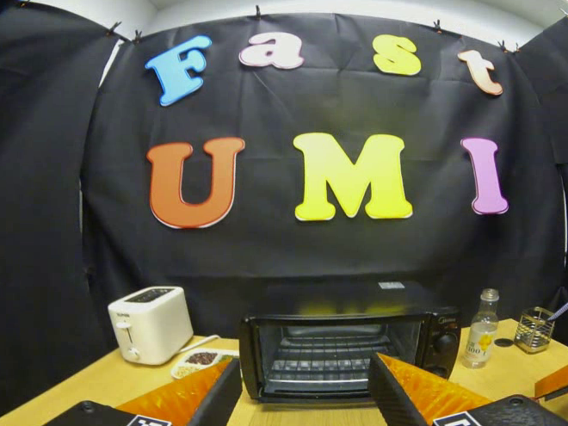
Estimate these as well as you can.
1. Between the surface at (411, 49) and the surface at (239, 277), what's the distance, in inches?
44.0 inches
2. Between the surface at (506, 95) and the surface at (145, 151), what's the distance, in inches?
50.2 inches
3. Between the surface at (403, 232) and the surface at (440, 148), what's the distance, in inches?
13.2 inches
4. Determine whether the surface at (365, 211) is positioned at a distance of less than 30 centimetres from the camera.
no
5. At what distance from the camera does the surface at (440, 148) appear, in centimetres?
74.0 centimetres
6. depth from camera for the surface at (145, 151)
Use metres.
0.787 metres
